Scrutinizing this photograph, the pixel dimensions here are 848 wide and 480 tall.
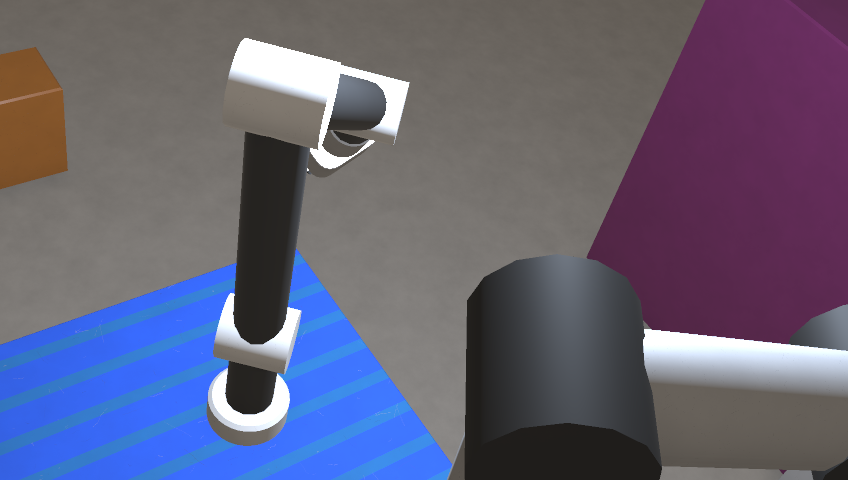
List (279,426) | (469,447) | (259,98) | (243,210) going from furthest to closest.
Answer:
(279,426)
(243,210)
(259,98)
(469,447)

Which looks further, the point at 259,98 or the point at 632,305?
the point at 259,98

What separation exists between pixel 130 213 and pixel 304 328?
114.7cm

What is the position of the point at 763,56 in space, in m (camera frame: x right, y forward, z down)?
(0.587, 1.855, -0.318)

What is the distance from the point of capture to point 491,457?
1.785 feet

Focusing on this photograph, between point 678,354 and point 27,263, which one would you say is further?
point 27,263

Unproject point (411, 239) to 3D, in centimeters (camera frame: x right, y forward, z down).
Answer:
(-2.8, 236.3, -0.1)

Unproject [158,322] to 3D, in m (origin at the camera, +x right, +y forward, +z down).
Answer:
(-0.294, 1.189, 0.091)

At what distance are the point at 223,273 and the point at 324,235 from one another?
1.067 metres

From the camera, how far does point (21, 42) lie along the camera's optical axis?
2.546 m

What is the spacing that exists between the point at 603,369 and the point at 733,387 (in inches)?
4.19

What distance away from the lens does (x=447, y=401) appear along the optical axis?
2089mm

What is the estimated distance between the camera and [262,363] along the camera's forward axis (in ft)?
3.320

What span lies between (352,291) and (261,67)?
1.509 meters

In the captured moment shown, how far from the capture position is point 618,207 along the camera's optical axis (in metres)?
2.285

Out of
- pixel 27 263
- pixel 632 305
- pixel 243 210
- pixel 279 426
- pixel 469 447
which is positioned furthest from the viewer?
pixel 27 263

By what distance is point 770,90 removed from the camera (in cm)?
186.5

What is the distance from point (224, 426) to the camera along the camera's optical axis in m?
1.085

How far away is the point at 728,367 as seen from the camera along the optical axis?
0.613 m

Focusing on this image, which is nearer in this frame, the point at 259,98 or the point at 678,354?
the point at 678,354

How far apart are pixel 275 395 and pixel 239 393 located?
0.055 meters

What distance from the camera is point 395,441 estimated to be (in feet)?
3.759

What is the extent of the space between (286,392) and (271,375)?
0.222 ft
